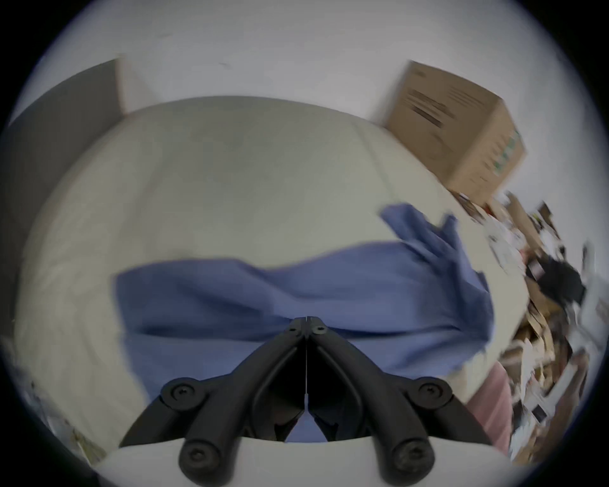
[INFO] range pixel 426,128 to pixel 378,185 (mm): 631
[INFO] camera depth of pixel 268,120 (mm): 469
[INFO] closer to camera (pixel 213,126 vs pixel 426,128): pixel 213,126
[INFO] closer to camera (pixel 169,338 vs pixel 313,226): pixel 169,338
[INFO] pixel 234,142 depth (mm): 348
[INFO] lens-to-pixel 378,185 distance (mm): 382
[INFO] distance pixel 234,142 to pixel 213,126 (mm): 131
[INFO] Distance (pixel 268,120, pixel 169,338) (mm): 588
